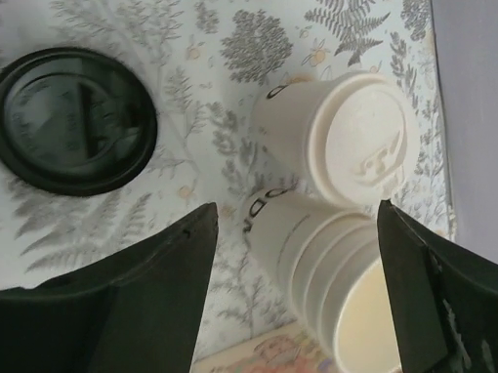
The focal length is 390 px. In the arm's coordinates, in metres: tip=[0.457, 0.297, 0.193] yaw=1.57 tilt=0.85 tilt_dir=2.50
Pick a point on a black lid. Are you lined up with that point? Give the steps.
Black lid: at (73, 121)
Going straight down, the gripper lands at: (170, 145)
Gap right in the picture ≈ -0.064 m
Gap up in the picture ≈ 0.024 m
Picture right, in the arm's axes = (cos(yaw), sin(yaw)) = (cos(1.57), sin(1.57)) = (0.001, 1.000)
Picture up, in the arm's axes = (-sin(yaw), cos(yaw)) = (-1.000, 0.001)
Move = gap right * picture right + gap up * picture up = -0.064 * (0.001, 1.000) + 0.024 * (-1.000, 0.001) = (-0.024, -0.064) m
New position = tip + move = (0.457, 0.297) + (-0.024, -0.064) = (0.433, 0.233) m
Distance to move = sqrt((-0.024)^2 + (-0.064)^2) = 0.068 m
Lined up (within 0.02 m)? 0.068 >= 0.02, so no
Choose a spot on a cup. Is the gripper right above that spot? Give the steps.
Cup: at (345, 133)
Going straight down, the gripper lands at: (170, 145)
Gap right in the picture ≈ 0.069 m
Gap up in the picture ≈ 0.018 m
Picture right, in the arm's axes = (cos(yaw), sin(yaw)) = (cos(1.57), sin(1.57)) = (0.001, 1.000)
Picture up, in the arm's axes = (-sin(yaw), cos(yaw)) = (-1.000, 0.001)
Move = gap right * picture right + gap up * picture up = 0.069 * (0.001, 1.000) + 0.018 * (-1.000, 0.001) = (-0.018, 0.069) m
New position = tip + move = (0.457, 0.297) + (-0.018, 0.069) = (0.439, 0.366) m
Distance to move = sqrt((-0.018)^2 + 0.069^2) = 0.071 m
Lined up (within 0.02 m)? 0.071 >= 0.02, so no
